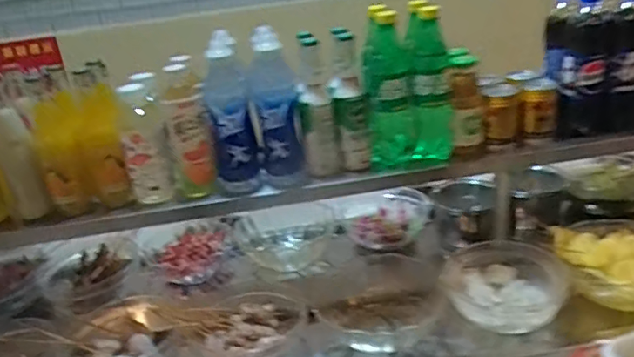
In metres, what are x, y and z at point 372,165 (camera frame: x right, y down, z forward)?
(0.095, -0.022, 0.948)

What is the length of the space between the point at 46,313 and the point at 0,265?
0.635 ft

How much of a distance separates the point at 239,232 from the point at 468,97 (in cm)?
63.7

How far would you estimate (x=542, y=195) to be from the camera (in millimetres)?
1214

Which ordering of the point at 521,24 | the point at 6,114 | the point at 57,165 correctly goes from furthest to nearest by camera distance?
the point at 521,24
the point at 6,114
the point at 57,165

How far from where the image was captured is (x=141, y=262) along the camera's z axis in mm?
1270

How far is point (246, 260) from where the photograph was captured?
1306 mm

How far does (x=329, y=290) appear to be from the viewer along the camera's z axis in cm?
102.5

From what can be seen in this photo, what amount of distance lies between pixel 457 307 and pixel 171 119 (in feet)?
1.815

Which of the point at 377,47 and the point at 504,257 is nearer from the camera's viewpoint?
the point at 377,47

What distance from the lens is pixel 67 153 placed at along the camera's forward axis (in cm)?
99.4

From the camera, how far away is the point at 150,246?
130.4 cm

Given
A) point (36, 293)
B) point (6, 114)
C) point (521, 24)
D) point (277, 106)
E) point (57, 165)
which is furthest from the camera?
point (521, 24)

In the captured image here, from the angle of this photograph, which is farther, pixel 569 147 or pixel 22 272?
pixel 22 272

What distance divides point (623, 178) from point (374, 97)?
2.385ft

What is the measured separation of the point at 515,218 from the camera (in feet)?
4.079

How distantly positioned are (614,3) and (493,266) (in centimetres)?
49.7

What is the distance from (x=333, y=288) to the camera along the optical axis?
3.369ft

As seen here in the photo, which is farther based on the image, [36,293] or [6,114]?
[36,293]

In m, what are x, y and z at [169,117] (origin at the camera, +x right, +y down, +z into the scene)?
(-0.241, -0.100, 0.901)

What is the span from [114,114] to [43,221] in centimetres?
27.5

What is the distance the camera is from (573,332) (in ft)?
3.002

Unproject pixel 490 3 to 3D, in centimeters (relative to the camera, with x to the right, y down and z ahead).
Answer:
(71.7, -72.0, 227.7)
